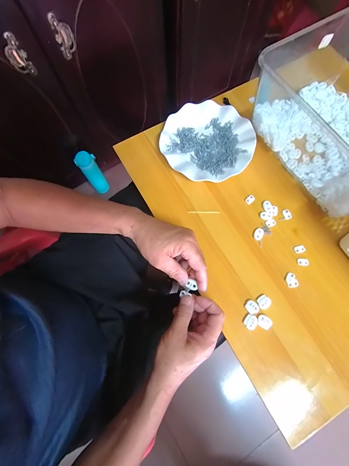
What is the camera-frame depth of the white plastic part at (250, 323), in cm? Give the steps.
Edge pixels: (250, 314), (250, 330)
Physical size across the view: about 2.7 cm
Apparent size = 330 - 314 = 16 px
Focal length: about 220 px
Distance = focal length * physical size / apparent size = 220 * 2.7 / 16 = 37.1 cm
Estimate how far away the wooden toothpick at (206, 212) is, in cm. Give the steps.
Edge pixels: (187, 212), (220, 212)
Physical size across the view: about 6.3 cm
Apparent size = 220 - 187 = 33 px
Distance = focal length * physical size / apparent size = 220 * 6.3 / 33 = 42.0 cm
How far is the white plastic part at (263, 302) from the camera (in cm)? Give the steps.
Edge pixels: (259, 296), (268, 308)
Physical size across the view: about 2.6 cm
Apparent size = sqrt((268 - 259)^2 + (308 - 296)^2) = 15 px
Distance = focal length * physical size / apparent size = 220 * 2.6 / 15 = 38.1 cm
